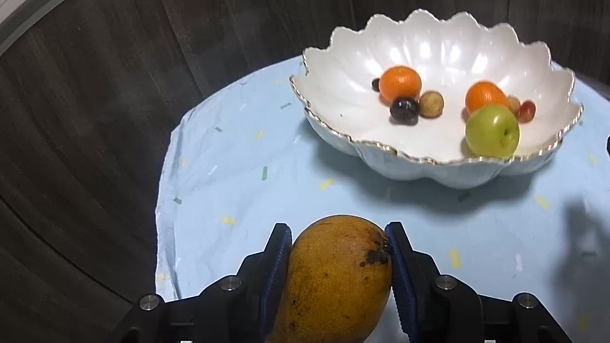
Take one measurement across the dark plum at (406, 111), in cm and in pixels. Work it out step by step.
Physical span ≈ 2.9 cm
Opposite edges: (389, 110), (418, 112)
Span in the image = √((418 − 389)² + (112 − 110)²) = 29 px
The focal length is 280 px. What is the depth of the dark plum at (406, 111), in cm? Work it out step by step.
Depth = focal length × physical span ÷ span in the image = 280 × 2.9 ÷ 29 = 28.0 cm
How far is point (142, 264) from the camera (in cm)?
43.1
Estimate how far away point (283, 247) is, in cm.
10.0
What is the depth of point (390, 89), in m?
0.280
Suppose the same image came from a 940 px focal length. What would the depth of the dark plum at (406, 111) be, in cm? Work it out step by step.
Depth = focal length × physical span ÷ span in the image = 940 × 2.9 ÷ 29 = 94.0 cm
